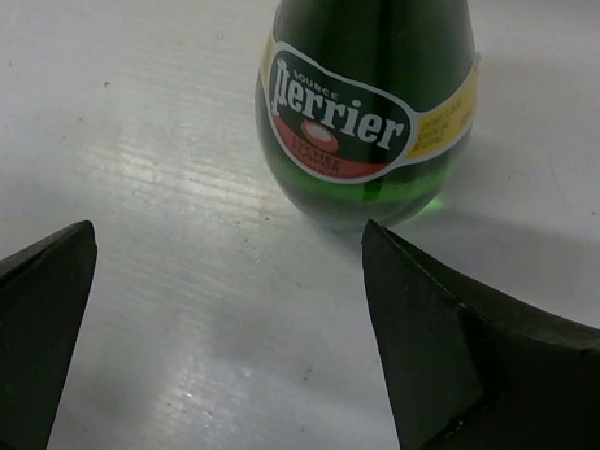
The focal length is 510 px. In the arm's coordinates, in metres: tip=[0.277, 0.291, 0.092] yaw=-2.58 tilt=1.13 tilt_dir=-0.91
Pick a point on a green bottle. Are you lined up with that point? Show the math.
Green bottle: at (370, 112)
Spot straight below the gripper: (273, 259)
Offset right in the image: about 0.041 m
Offset up in the image: about 0.020 m
Image right, in the arm's axes = (cos(yaw), sin(yaw)) = (cos(-2.58), sin(-2.58)) = (-0.846, -0.533)
Image up, in the arm's axes = (-sin(yaw), cos(yaw)) = (0.533, -0.846)
Move = offset right * image right + offset up * image up = 0.041 * (-0.846, -0.533) + 0.020 * (0.533, -0.846) = (-0.024, -0.039) m
Goal = tip + move = (0.277, 0.291) + (-0.024, -0.039) = (0.253, 0.252) m
Distance to move = sqrt((-0.024)^2 + (-0.039)^2) = 0.046 m
Lined up (within 0.02 m)? 0.046 >= 0.02, so no
